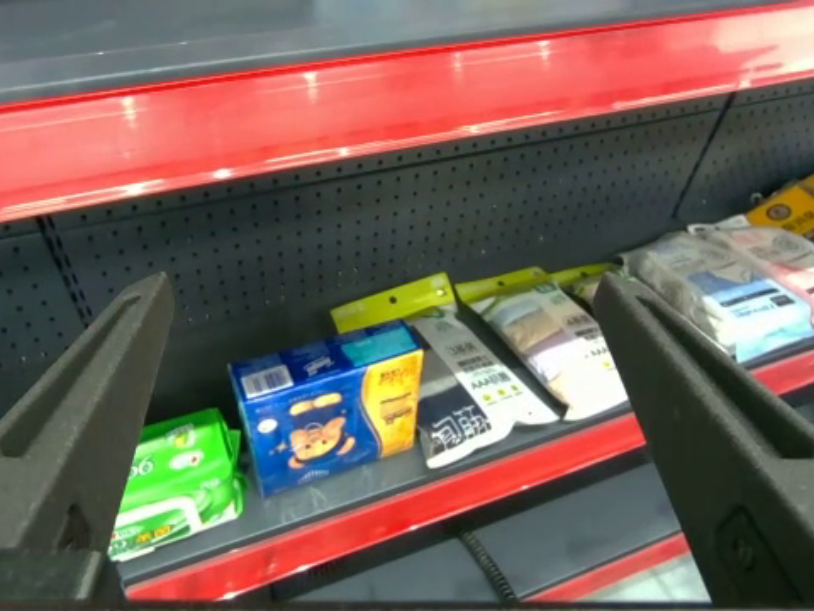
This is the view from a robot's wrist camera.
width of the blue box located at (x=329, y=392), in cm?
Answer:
15.9 centimeters
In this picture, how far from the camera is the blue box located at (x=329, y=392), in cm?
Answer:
About 46.4 centimeters from the camera.
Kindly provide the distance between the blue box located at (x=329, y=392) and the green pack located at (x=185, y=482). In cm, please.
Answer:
Close to 13.7 centimeters.
